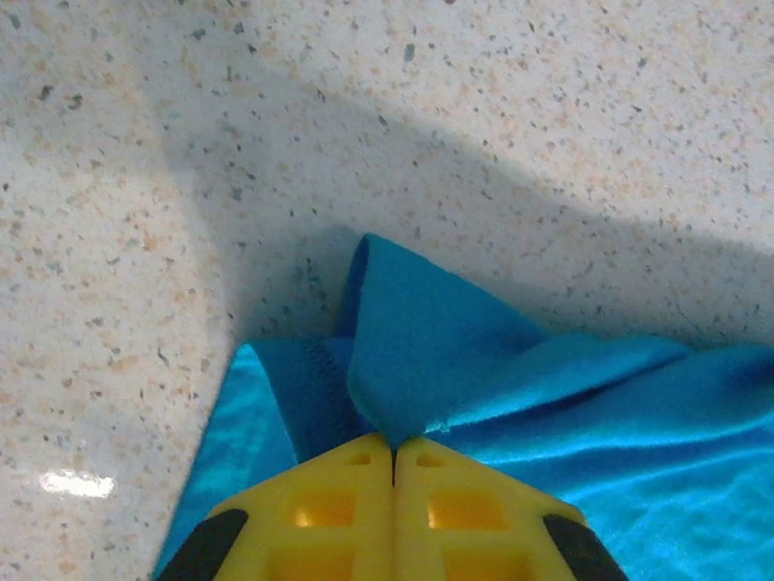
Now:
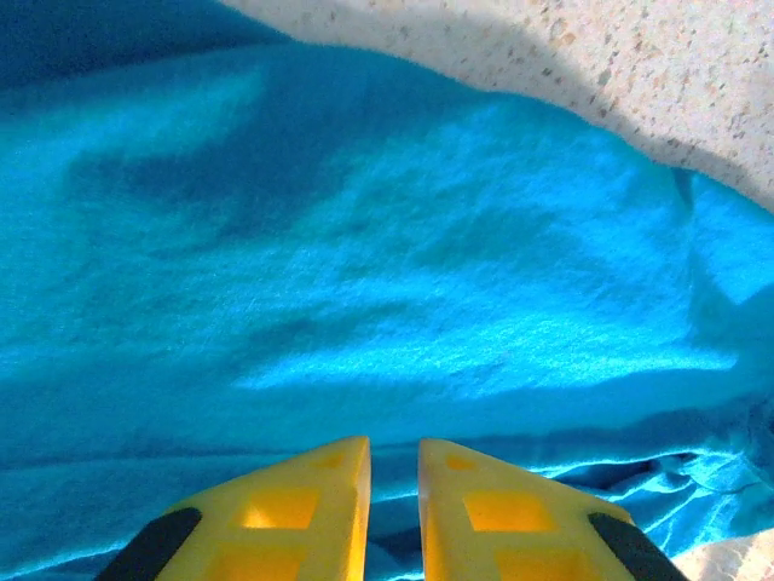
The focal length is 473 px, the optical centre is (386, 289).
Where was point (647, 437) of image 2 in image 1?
out of view
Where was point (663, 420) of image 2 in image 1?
out of view
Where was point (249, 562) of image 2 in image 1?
on the gripper
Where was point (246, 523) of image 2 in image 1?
on the gripper
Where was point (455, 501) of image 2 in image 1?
on the gripper
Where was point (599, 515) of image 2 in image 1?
on the gripper
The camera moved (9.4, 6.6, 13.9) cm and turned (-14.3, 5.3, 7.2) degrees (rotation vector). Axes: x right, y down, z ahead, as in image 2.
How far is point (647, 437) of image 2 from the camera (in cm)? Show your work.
Match in image 1: out of view, so can't triangulate
Depth ≈ 20.2 cm
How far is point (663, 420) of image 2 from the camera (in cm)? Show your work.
Match in image 1: out of view, so can't triangulate
Depth ≈ 20.6 cm
